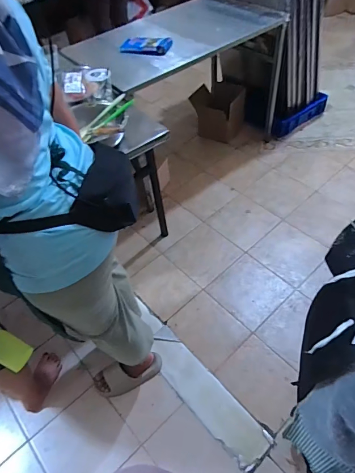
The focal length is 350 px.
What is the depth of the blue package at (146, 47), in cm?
162.6
